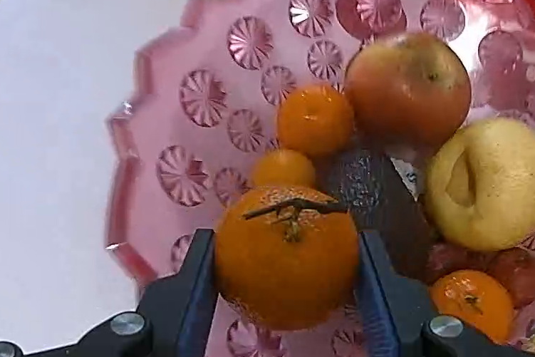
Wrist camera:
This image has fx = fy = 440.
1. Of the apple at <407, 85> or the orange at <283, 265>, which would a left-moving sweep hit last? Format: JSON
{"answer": "the orange"}
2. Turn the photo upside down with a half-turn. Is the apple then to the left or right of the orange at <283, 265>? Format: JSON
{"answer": "left"}
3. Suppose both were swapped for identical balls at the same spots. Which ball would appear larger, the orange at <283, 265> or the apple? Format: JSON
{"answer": "the orange"}
